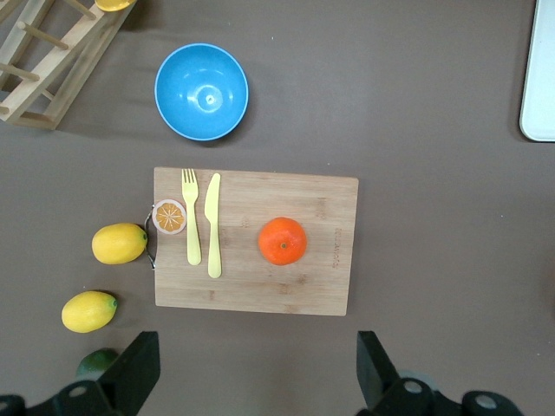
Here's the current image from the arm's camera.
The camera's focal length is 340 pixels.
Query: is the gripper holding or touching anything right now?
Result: No, the gripper is open and isn't holding anything.
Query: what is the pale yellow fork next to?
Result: The fork is next to the yellow knife.
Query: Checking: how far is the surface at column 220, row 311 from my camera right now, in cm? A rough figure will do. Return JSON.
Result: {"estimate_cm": 59}
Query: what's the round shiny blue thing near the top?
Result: a blue bowl
